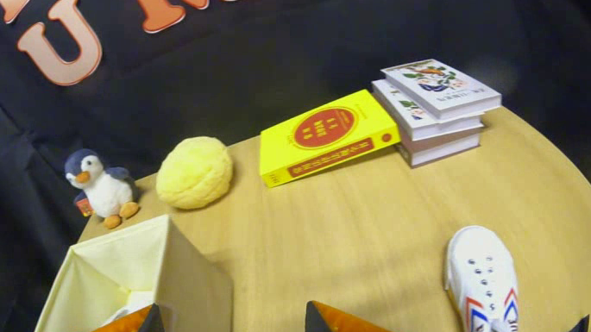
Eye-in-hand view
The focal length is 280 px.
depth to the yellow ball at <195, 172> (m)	0.488
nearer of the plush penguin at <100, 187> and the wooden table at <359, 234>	wooden table
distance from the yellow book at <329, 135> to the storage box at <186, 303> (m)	0.393
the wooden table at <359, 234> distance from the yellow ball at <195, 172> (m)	0.308
